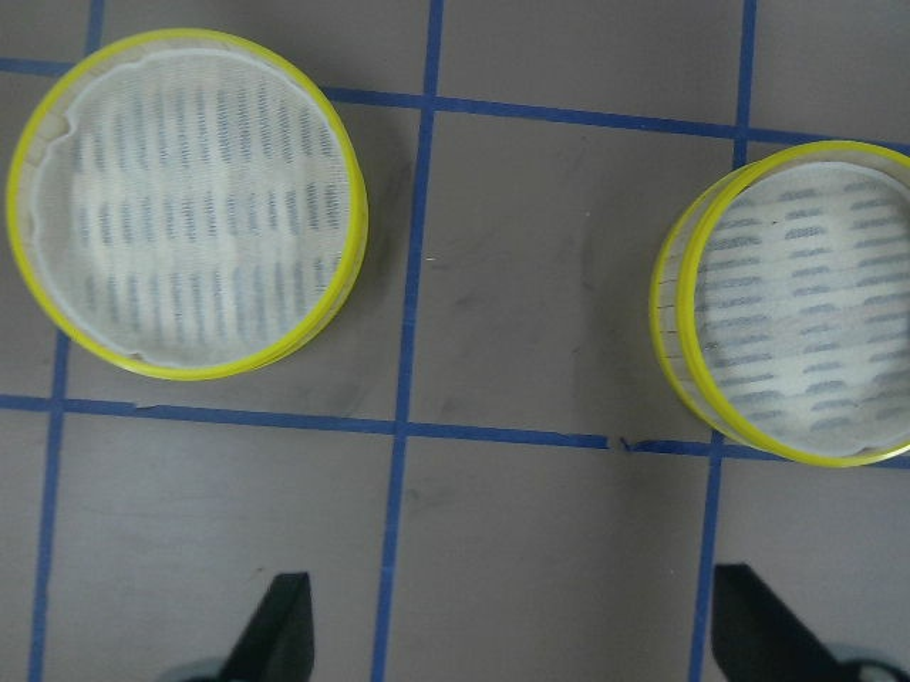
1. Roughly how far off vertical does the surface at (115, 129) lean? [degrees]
Approximately 67°
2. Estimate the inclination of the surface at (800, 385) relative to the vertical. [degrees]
Approximately 86°
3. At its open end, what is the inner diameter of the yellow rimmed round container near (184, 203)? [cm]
Approximately 21.2 cm
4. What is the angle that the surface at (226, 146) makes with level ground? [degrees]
Approximately 6°
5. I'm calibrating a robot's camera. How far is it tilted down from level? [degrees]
Approximately 87°
